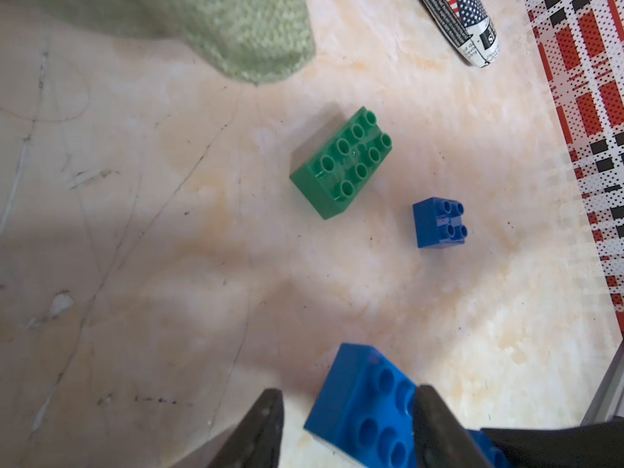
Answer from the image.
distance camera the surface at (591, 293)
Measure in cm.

38.7 centimeters

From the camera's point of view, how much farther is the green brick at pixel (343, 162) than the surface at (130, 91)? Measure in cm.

3.1 centimeters

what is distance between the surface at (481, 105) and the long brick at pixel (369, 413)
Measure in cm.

32.8 centimeters

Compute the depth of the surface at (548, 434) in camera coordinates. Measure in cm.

11.5 centimeters

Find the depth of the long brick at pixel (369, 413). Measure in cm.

10.2 centimeters

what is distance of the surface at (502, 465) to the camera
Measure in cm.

12.1 centimeters

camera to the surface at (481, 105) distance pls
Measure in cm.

31.2 centimeters

